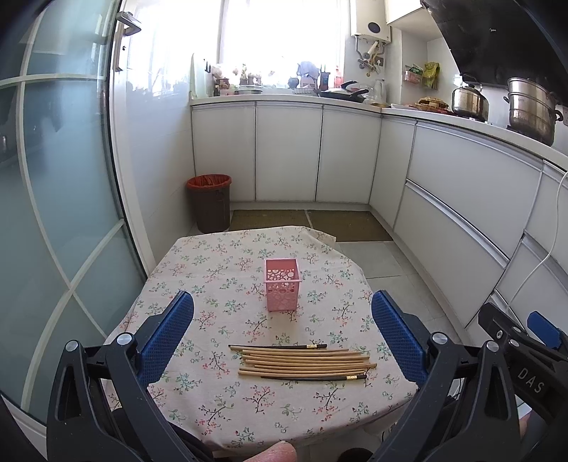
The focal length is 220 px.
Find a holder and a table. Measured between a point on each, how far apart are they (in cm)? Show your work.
Holder: at (282, 290), depth ≈ 44.5 cm
Table: at (198, 395), depth ≈ 28.9 cm
Difference in the image plane ≈ 22.6 cm
Depth difference = 44.5 - 28.9 = 15.6 cm
Distance = sqrt(difference in the image plane^2 + depth difference^2) = sqrt(22.6^2 + 15.6^2) = 27.5 cm
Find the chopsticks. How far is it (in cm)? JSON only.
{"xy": [301, 360], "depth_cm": 37.1}
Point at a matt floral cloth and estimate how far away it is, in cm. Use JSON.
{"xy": [219, 398], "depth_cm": 29.1}
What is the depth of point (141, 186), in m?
0.693
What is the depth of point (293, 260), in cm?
49.3
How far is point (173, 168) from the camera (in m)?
0.989
